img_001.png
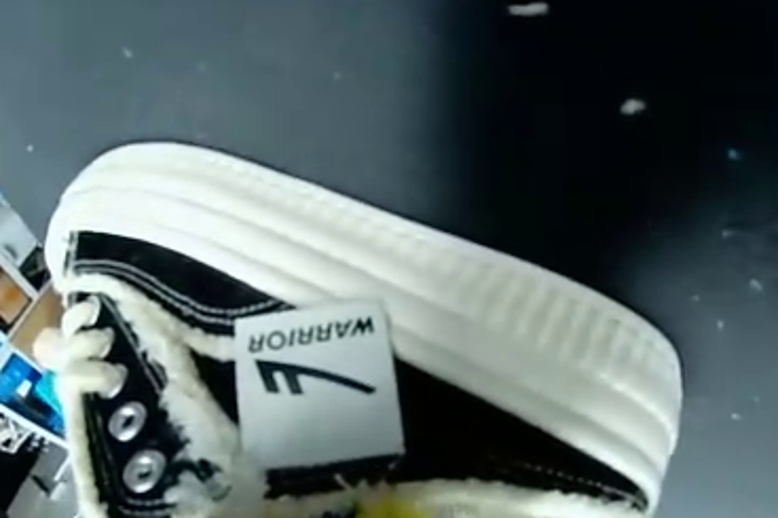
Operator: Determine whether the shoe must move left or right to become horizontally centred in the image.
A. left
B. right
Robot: A.
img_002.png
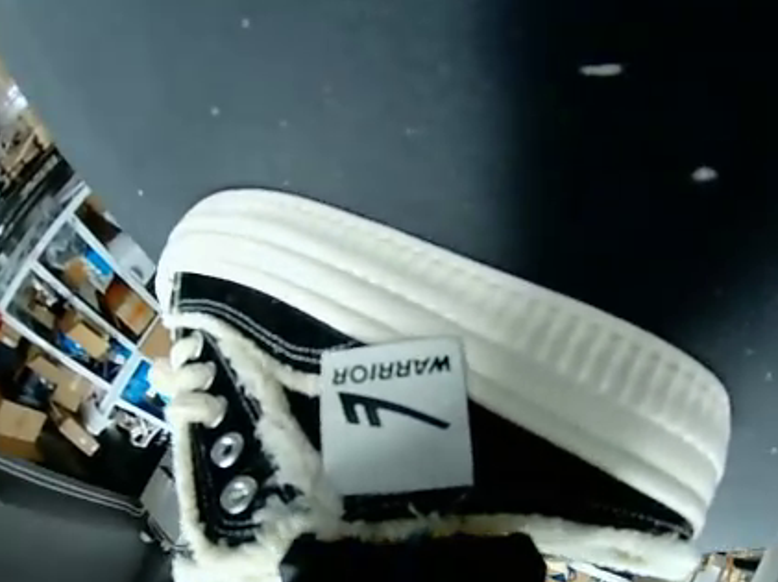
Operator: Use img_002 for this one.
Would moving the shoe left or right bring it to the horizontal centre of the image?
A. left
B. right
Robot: A.
